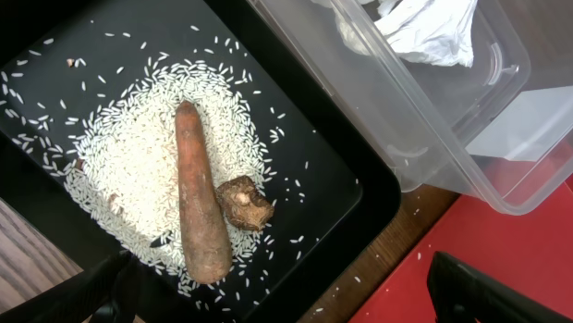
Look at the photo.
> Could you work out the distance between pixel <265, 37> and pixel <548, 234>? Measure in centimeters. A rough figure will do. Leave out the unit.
34
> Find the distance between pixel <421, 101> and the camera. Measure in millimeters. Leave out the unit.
155
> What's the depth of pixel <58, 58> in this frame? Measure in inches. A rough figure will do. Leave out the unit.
8
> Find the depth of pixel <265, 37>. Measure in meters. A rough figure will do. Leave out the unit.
0.21
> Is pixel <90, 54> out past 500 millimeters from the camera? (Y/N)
N
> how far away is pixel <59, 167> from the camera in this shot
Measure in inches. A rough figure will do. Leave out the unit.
8
